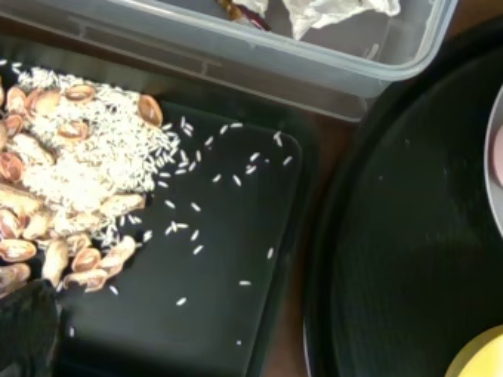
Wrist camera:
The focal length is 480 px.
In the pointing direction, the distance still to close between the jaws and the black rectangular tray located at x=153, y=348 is 12.5 cm.
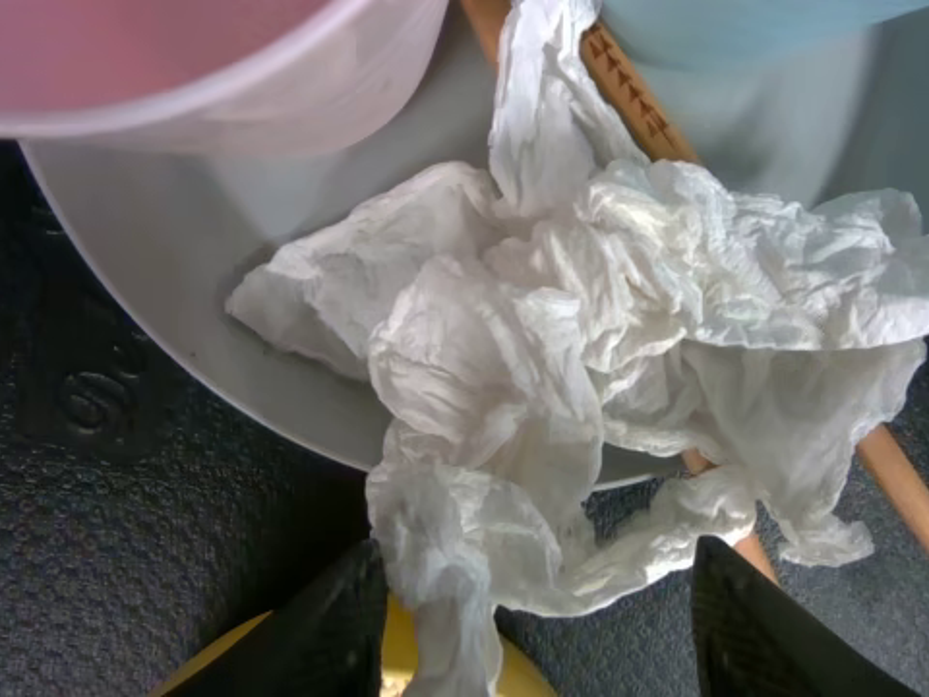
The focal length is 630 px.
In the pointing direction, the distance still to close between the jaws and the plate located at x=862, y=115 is 8.2 cm.
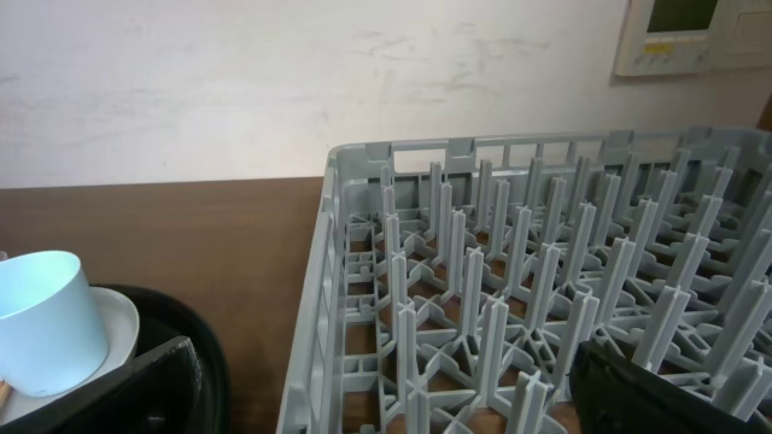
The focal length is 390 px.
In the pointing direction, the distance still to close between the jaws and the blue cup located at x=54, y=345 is 12.5 cm.
